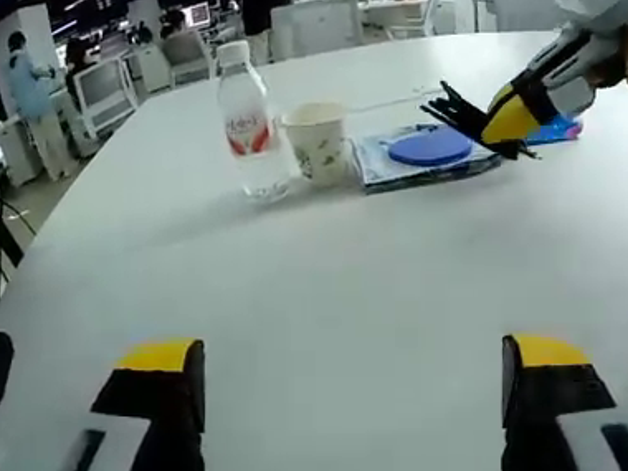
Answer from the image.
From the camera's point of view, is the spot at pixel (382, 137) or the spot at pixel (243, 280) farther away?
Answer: The spot at pixel (382, 137).
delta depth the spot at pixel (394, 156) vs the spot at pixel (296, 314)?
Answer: Around 13.6 cm deeper.
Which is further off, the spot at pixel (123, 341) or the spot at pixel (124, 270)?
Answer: The spot at pixel (124, 270).
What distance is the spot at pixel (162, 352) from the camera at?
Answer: Approximately 9.7 cm.
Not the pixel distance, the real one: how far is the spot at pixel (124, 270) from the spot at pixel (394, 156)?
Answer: Close to 34.0 cm.
